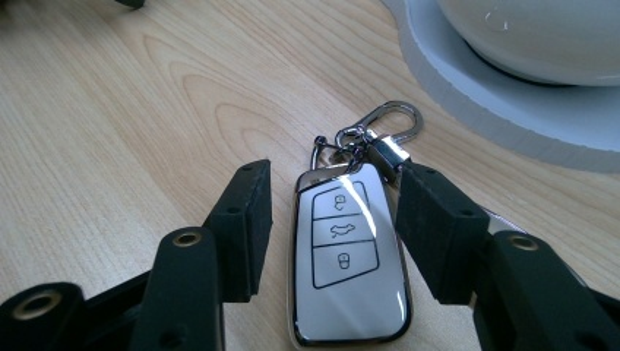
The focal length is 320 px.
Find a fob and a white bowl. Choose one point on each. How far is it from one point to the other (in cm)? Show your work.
Fob: pixel (350, 304), depth: about 10.0 cm
White bowl: pixel (550, 40), depth: about 10.6 cm
Gap in the image plane: about 11.0 cm
Depth gap = 10.6 - 10.0 = 0.6 cm
Straight-line distance = sqrt(gap in the image plane^2 + depth gap^2) = sqrt(11.0^2 + 0.6^2) = 11.0 cm
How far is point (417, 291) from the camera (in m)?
0.116
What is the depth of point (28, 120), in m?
0.158
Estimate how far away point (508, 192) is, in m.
0.135
